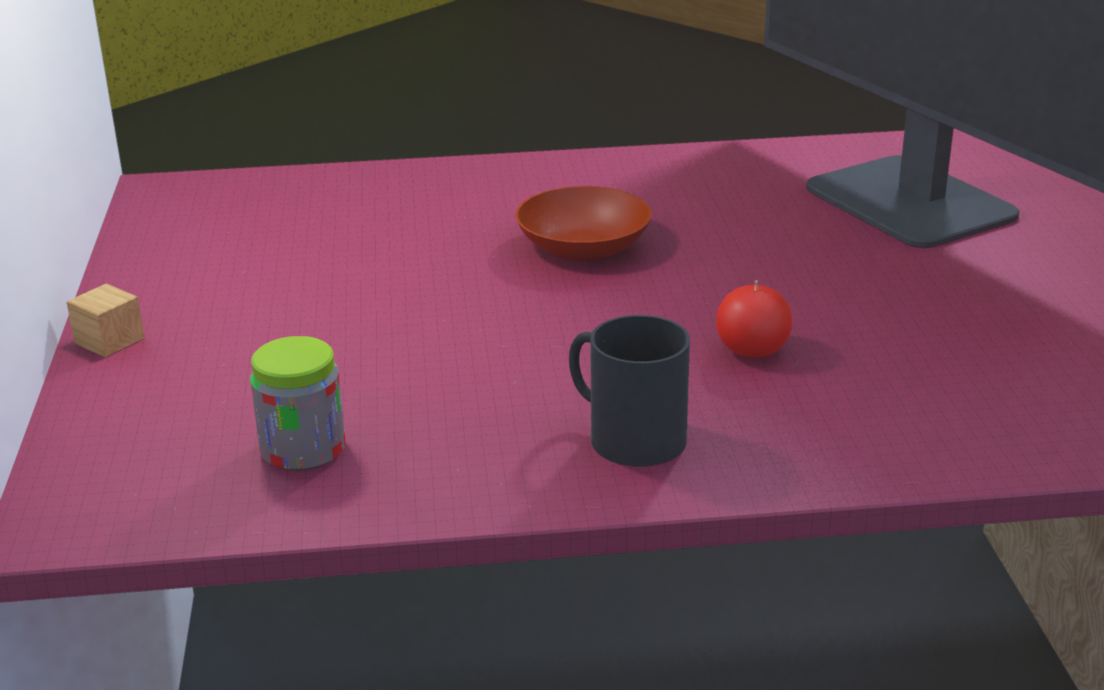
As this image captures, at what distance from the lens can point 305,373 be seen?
1284mm

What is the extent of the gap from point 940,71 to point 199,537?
988mm

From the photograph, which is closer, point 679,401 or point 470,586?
point 679,401

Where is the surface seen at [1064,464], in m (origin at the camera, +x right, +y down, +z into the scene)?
(0.453, 0.106, 1.320)

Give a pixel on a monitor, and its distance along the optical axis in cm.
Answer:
(962,83), 167.9 cm

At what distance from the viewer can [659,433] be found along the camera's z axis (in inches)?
51.73

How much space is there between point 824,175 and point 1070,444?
2.014 feet

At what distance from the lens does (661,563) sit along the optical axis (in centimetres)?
233.2

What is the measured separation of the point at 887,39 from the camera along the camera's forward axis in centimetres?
176.7

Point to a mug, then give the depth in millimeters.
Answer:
(636,391), 1290 millimeters

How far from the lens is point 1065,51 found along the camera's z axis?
1.538 m

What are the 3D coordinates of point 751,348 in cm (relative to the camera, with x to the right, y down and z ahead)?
(19.5, 0.3, 146.2)

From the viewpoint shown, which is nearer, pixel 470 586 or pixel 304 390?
pixel 304 390

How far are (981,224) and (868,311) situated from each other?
0.830ft

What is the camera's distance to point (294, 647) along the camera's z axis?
7.137 feet

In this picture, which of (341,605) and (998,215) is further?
(341,605)

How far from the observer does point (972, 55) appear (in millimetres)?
1654

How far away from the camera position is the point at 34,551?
1.234 meters

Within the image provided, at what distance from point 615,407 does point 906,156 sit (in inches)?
26.98
